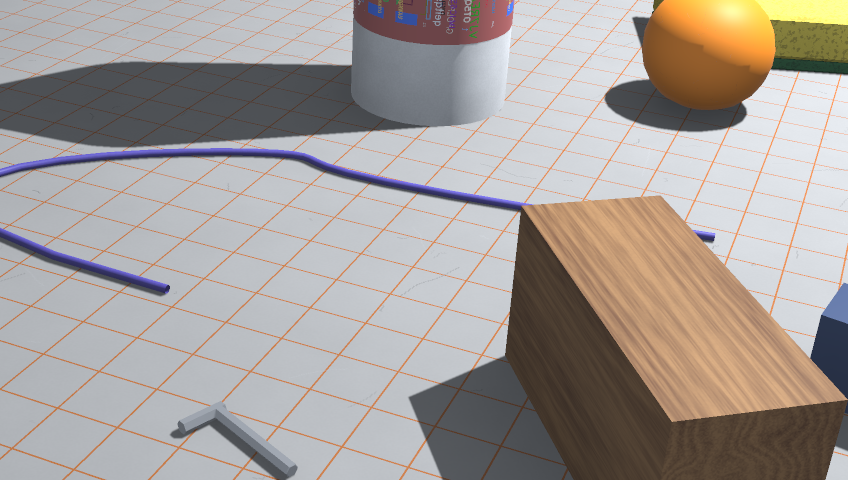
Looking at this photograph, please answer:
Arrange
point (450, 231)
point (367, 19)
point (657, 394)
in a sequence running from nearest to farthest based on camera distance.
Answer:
1. point (657, 394)
2. point (450, 231)
3. point (367, 19)

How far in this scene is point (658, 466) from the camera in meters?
0.300

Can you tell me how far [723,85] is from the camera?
579 mm

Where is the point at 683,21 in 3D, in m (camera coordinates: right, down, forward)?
(0.122, -0.103, 0.577)

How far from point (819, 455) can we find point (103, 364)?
0.723ft

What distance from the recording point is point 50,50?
2.060 ft

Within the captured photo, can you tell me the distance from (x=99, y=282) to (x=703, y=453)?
0.233 metres

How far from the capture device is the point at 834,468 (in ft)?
1.212

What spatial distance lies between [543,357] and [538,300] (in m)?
0.017

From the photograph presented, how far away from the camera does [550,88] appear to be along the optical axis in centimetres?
62.2

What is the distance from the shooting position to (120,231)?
0.470m

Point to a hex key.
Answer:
(239, 431)

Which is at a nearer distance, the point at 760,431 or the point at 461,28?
the point at 760,431

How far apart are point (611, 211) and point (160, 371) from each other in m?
0.152

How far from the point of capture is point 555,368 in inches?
14.38

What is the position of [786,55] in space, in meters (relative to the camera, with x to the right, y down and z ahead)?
(0.195, -0.099, 0.660)

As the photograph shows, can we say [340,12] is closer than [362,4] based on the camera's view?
No

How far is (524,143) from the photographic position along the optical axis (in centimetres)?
56.2
